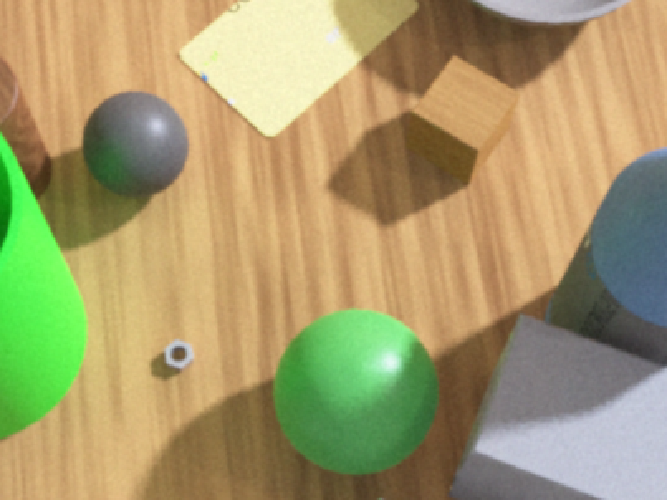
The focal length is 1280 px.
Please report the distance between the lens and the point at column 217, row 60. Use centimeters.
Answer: 51.7 centimetres
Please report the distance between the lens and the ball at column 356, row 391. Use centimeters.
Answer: 40.9 centimetres
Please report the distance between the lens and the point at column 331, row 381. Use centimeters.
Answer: 41.0 centimetres
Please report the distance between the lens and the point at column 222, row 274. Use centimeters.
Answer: 48.3 centimetres
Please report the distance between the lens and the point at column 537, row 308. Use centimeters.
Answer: 48.0 centimetres
